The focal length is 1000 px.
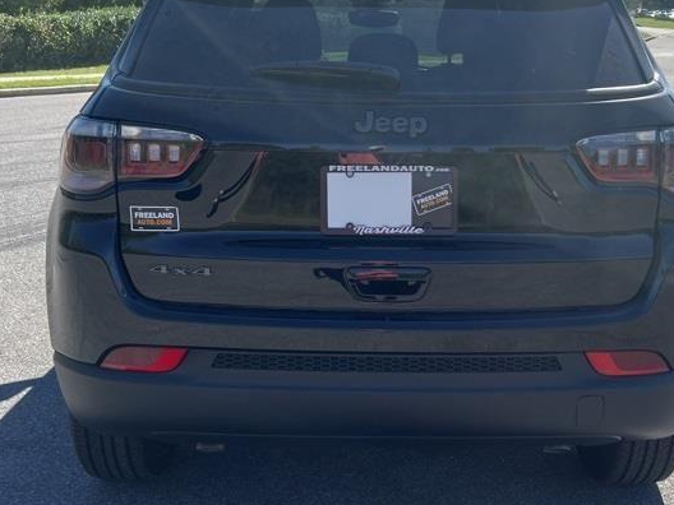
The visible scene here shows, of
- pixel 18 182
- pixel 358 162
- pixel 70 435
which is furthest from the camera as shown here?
pixel 18 182

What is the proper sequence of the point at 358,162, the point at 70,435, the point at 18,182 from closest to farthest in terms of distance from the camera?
the point at 358,162, the point at 70,435, the point at 18,182

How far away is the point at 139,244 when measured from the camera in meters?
2.76

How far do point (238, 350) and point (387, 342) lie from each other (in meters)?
0.41

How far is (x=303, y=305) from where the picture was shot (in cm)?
272

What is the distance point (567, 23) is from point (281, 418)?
1.42 metres

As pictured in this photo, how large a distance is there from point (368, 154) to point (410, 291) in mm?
386

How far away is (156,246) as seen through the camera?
2.75 m

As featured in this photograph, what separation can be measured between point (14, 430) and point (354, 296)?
191cm

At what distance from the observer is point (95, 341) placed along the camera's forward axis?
2808 mm

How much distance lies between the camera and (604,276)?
2710mm

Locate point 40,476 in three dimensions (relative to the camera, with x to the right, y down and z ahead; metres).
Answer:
(-1.05, 0.79, 3.58)

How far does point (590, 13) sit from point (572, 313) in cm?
92

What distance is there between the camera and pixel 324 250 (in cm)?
271

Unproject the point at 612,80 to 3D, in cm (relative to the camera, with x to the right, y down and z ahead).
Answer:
(78, -49, 281)

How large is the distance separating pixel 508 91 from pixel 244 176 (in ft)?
2.53

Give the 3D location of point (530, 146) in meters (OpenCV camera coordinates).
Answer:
(0.52, -0.29, 2.67)

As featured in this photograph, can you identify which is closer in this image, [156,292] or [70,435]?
[156,292]

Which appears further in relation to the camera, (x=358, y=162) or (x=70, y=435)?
(x=70, y=435)

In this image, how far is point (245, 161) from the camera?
270 cm

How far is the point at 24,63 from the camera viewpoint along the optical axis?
83.2 feet

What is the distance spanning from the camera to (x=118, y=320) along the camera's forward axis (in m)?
2.77
